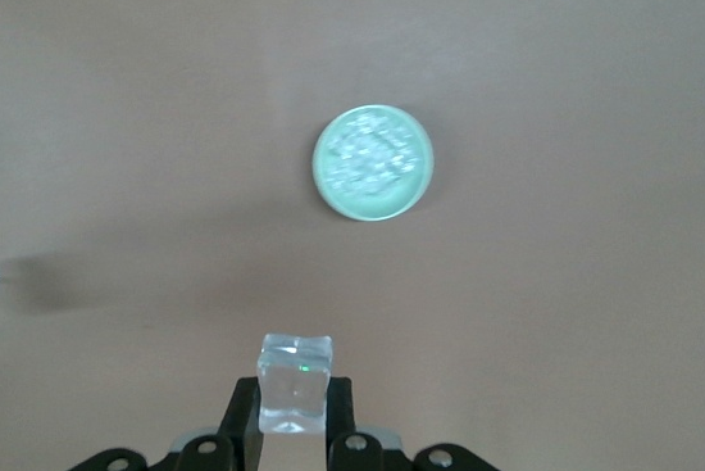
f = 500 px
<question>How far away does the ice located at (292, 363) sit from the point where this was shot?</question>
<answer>Close to 15.6 cm.</answer>
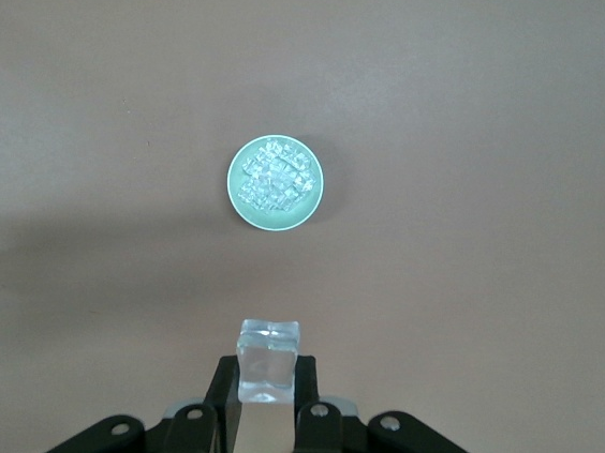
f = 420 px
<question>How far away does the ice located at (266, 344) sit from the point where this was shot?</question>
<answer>Close to 15.7 cm.</answer>
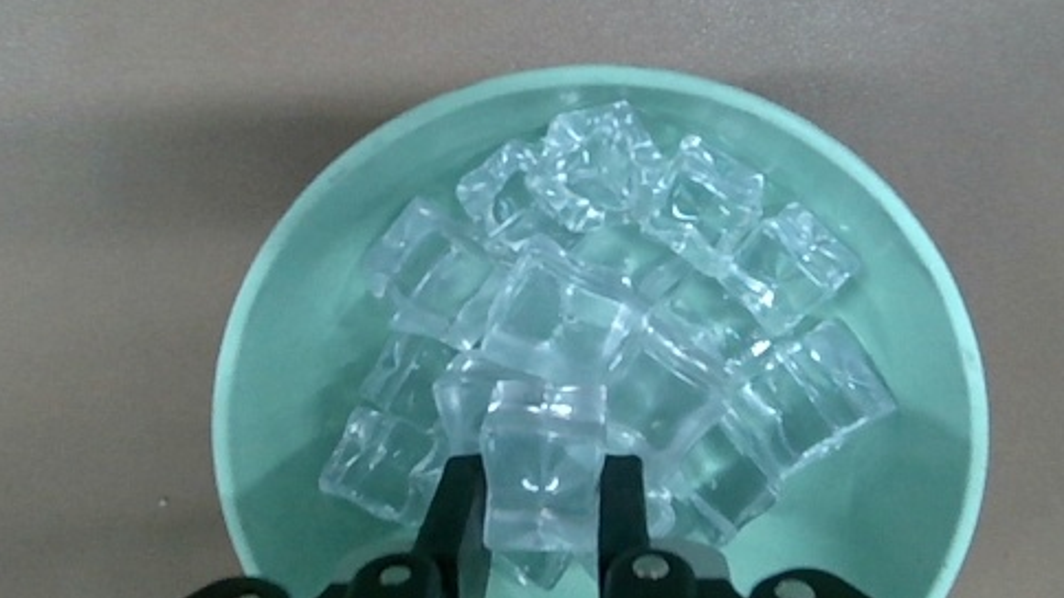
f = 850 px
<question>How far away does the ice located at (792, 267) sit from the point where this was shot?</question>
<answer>Close to 16.5 cm.</answer>
